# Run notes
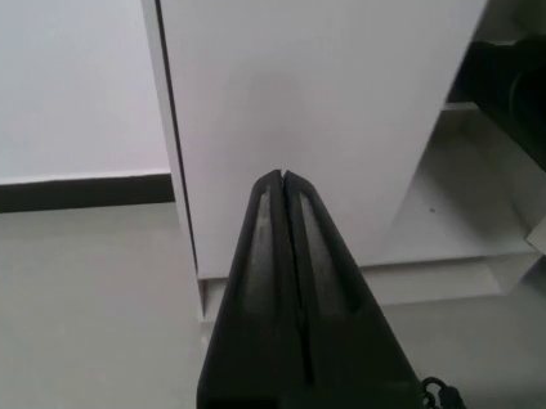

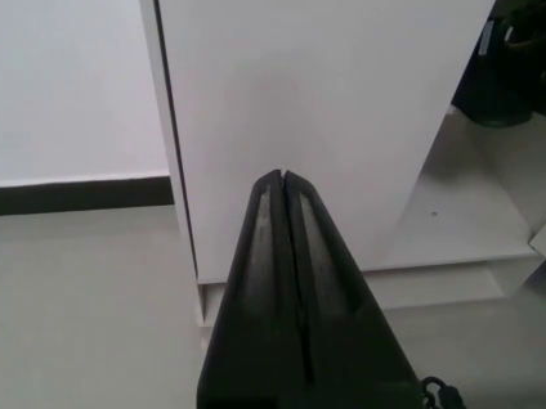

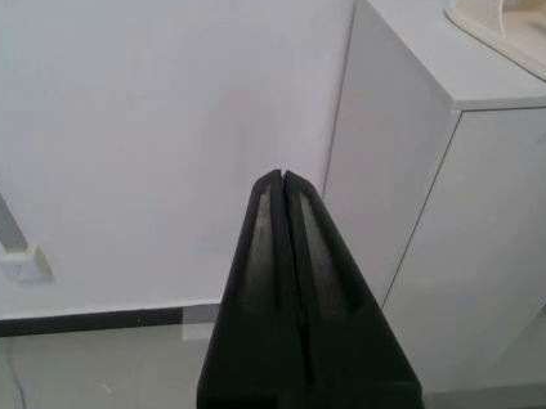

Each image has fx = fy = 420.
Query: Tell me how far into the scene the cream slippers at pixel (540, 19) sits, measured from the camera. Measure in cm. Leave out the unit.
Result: 36.0
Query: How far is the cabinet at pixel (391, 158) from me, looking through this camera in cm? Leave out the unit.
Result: 39.4
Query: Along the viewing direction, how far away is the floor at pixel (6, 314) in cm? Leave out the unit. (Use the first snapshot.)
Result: 52.0
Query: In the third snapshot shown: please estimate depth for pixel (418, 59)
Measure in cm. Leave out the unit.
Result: 32.8
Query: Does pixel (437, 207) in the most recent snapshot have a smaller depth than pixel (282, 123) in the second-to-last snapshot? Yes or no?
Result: no
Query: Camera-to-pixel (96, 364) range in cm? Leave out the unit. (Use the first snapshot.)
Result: 49.4
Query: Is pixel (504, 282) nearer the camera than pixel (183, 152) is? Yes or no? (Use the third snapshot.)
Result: yes
